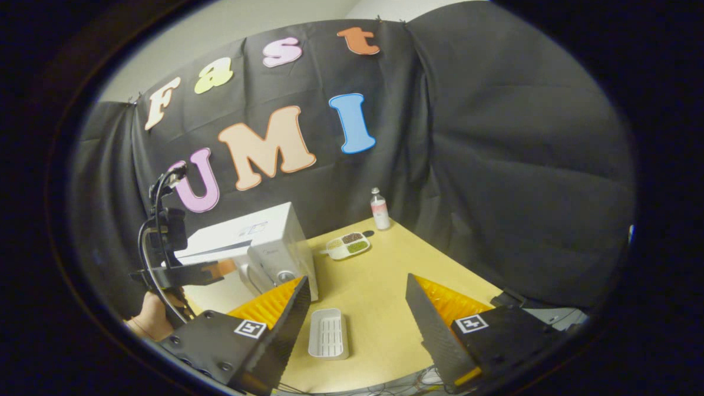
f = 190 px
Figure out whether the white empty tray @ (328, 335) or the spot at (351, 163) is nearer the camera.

the white empty tray @ (328, 335)

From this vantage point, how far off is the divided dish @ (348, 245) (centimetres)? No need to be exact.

around 68 centimetres

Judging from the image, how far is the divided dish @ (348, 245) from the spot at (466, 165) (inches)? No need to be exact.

around 26 inches

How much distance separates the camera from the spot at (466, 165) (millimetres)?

around 738 millimetres

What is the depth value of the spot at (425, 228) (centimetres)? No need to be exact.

around 98 centimetres

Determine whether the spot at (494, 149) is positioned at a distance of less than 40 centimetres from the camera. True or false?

false

